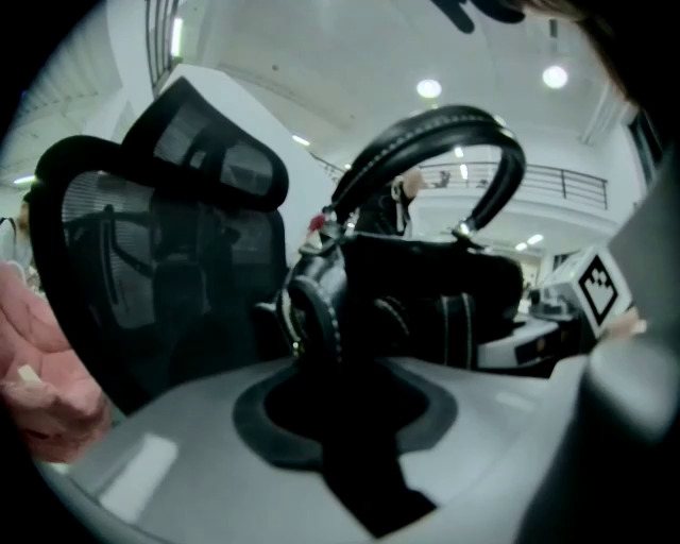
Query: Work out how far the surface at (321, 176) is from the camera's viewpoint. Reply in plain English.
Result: The surface at (321, 176) has a depth from the camera of 287.6cm.
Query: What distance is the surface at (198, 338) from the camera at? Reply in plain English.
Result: Measured from the camera, the surface at (198, 338) is 17.4cm away.
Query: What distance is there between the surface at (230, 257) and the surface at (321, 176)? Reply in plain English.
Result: The vector from the surface at (230, 257) to the surface at (321, 176) has a length of 321.0cm.
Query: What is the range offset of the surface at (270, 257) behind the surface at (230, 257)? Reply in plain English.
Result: The depth gap between the surface at (230, 257) and the farther surface at (270, 257) is 12.5cm.
